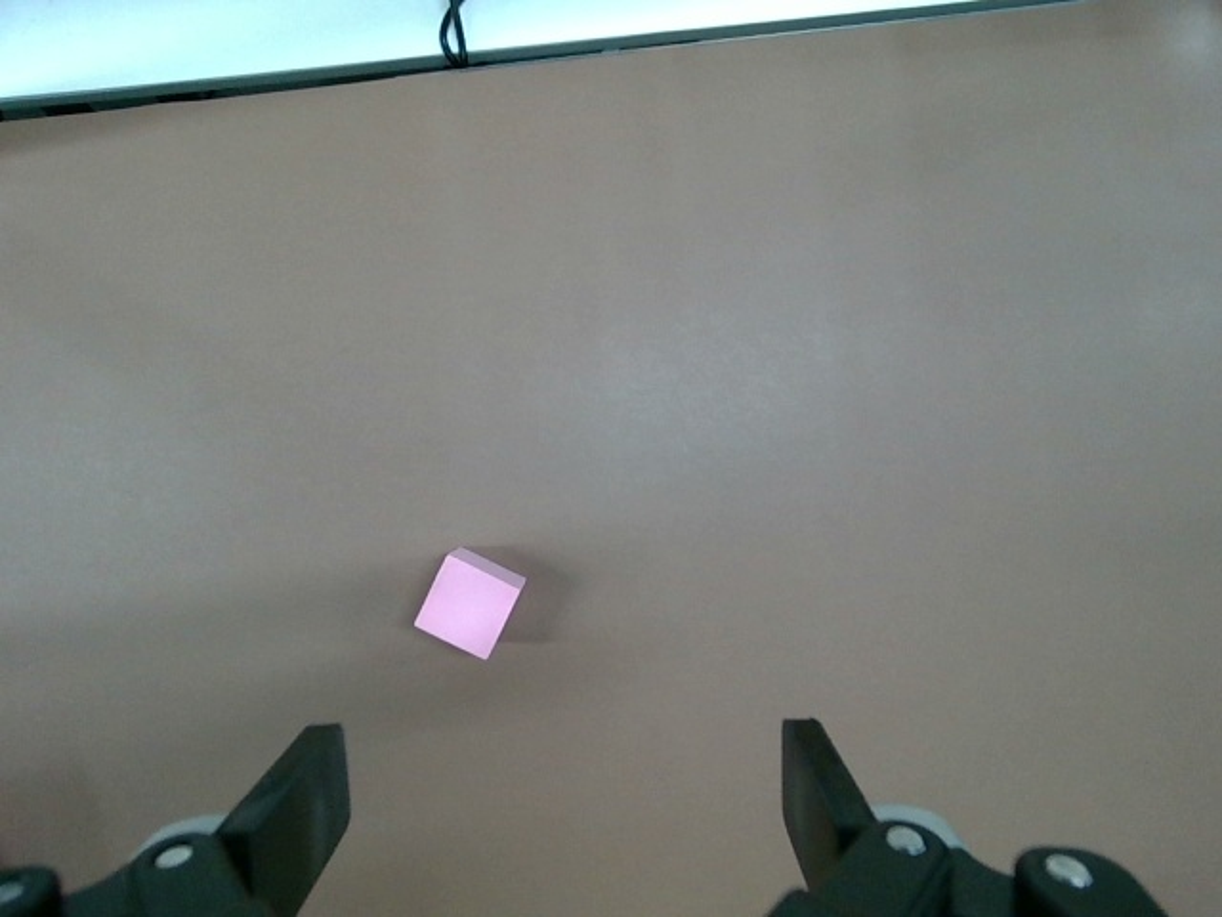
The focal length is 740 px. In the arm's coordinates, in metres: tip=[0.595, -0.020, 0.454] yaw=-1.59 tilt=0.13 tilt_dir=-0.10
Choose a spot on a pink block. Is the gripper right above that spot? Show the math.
Pink block: pixel (468, 602)
Where the gripper would land: (593, 538)
Error right in the image ≈ -0.094 m
Error up in the image ≈ -0.042 m
Image right, in the arm's axes = (cos(yaw), sin(yaw)) = (cos(-1.59), sin(-1.59)) = (-0.019, -1.000)
Image up, in the arm's axes = (-sin(yaw), cos(yaw)) = (1.000, -0.019)
Move = error right × image right + error up × image up = -0.094 × (-0.019, -1.000) + (-0.042) × (1.000, -0.019) = (-0.040, 0.095) m
Goal = tip + move = (0.595, -0.020) + (-0.040, 0.095) = (0.555, 0.075) m
Distance to move = √((-0.040)² + 0.095²) = 0.103 m
Lined up (within 0.02 m)? 0.103 ≥ 0.02, so no
